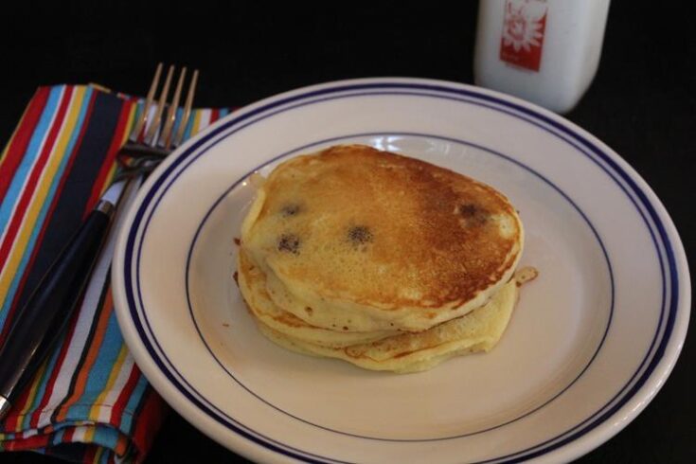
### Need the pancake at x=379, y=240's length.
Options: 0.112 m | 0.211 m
0.112 m

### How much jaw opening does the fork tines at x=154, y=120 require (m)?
0.023 m

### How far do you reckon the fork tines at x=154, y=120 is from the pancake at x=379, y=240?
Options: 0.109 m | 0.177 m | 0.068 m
0.177 m

